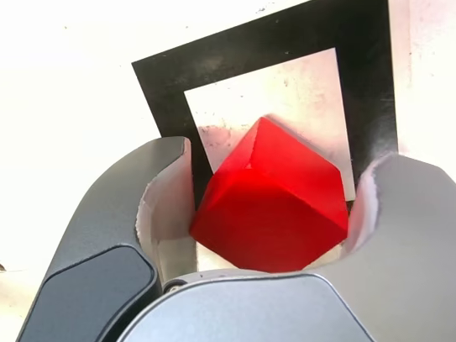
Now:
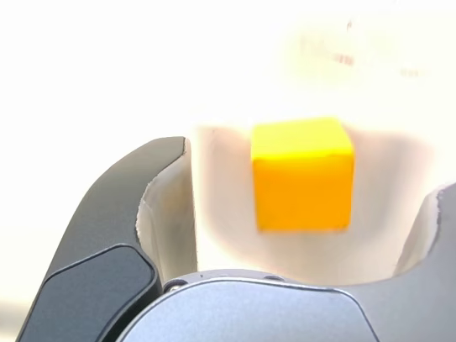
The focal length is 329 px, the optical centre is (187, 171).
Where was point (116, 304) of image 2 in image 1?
on the gripper
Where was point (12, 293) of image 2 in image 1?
[41, 90]
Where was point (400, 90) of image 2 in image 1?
out of view
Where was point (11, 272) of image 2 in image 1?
[21, 35]
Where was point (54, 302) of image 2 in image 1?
on the gripper
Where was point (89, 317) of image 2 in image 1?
on the gripper
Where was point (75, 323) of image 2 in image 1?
on the gripper
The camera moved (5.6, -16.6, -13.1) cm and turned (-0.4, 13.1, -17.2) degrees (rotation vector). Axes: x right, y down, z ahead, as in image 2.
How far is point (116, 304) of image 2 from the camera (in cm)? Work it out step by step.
In image 1: it moves with the camera, so can't triangulate
Estimated depth ≈ 6.2 cm
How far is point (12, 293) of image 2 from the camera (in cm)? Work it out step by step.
In image 1: (41, 90)
Lens distortion: small
Without the rotation = (41, 90) rotated by (0.4, -13.1, 17.2) degrees = (-23, 20)
Shift in y = 20 - 293 = -273 px
Pixels from centre = 20 - 171 = -151 px
Depth = (focal length · move down - pixels from centre · move ahead) / shift = (329 · (-16.6) - (-151) · (-13.1)) / (-273) = (-5461.4 - 1978.1) / (-273) = -7439.5 / (-273) = 27.3 cm
